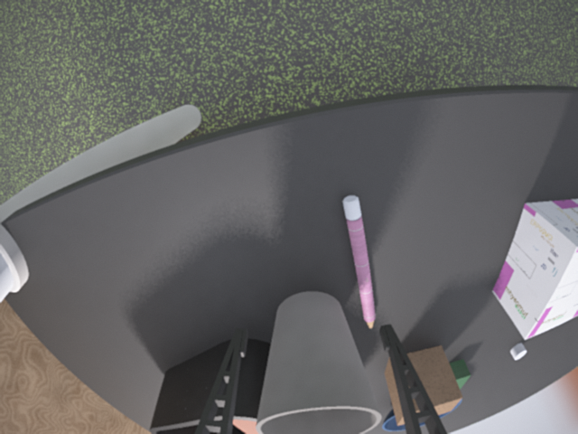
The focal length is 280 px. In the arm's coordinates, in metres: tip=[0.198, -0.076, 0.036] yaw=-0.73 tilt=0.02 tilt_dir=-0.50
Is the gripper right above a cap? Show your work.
Cap: pixel (518, 351)
Going straight down, the gripper lands at: (305, 246)
Gap right in the image ≈ 0.325 m
Gap up in the image ≈ -0.206 m
Image right, in the arm's axes = (cos(yaw), sin(yaw)) = (cos(-0.73), sin(-0.73)) = (0.745, -0.667)
Image up, in the arm's axes = (-sin(yaw), cos(yaw)) = (0.667, 0.745)
Move = gap right × image right + gap up × image up = 0.325 × (0.745, -0.667) + (-0.206) × (0.667, 0.745) = (0.105, -0.370) m
New position = tip + move = (0.198, -0.076) + (0.105, -0.370) = (0.303, -0.446) m
Length of the move = √(0.105² + (-0.370)²) = 0.385 m
Lined up (within 0.02 m)? 0.385 ≥ 0.02, so no
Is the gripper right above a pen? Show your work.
Pen: pixel (360, 257)
Going straight down, the gripper lands at: (305, 246)
Gap right in the image ≈ 0.037 m
Gap up in the image ≈ -0.004 m
Image right, in the arm's axes = (cos(yaw), sin(yaw)) = (cos(-0.73), sin(-0.73)) = (0.745, -0.667)
Image up, in the arm's axes = (-sin(yaw), cos(yaw)) = (0.667, 0.745)
Move = gap right × image right + gap up × image up = 0.037 × (0.745, -0.667) + (-0.004) × (0.667, 0.745) = (0.025, -0.028) m
New position = tip + move = (0.198, -0.076) + (0.025, -0.028) = (0.223, -0.104) m
Length of the move = √(0.025² + (-0.028)²) = 0.038 m
Lined up (within 0.02 m)? 0.038 ≥ 0.02, so no
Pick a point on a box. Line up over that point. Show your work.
Box: pixel (432, 379)
Going straight down, the gripper lands at: (305, 246)
Gap right in the image ≈ 0.134 m
Gap up in the image ≈ -0.151 m
Image right, in the arm's axes = (cos(yaw), sin(yaw)) = (cos(-0.73), sin(-0.73)) = (0.745, -0.667)
Image up, in the arm's axes = (-sin(yaw), cos(yaw)) = (0.667, 0.745)
Move = gap right × image right + gap up × image up = 0.134 × (0.745, -0.667) + (-0.151) × (0.667, 0.745) = (-0.001, -0.202) m
New position = tip + move = (0.198, -0.076) + (-0.001, -0.202) = (0.197, -0.278) m
Length of the move = √((-0.001)² + (-0.202)²) = 0.202 m
Already lined up (within 0.02 m)? 0.202 ≥ 0.02, so no
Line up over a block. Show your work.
Block: pixel (460, 372)
Going straight down, the gripper lands at: (305, 246)
Gap right in the image ≈ 0.204 m
Gap up in the image ≈ -0.199 m
Image right, in the arm's axes = (cos(yaw), sin(yaw)) = (cos(-0.73), sin(-0.73)) = (0.745, -0.667)
Image up, in the arm's axes = (-sin(yaw), cos(yaw)) = (0.667, 0.745)
Move = gap right × image right + gap up × image up = 0.204 × (0.745, -0.667) + (-0.199) × (0.667, 0.745) = (0.019, -0.284) m
New position = tip + move = (0.198, -0.076) + (0.019, -0.284) = (0.217, -0.360) m
Length of the move = √(0.019² + (-0.284)²) = 0.285 m
Already lined up (within 0.02 m)? 0.285 ≥ 0.02, so no
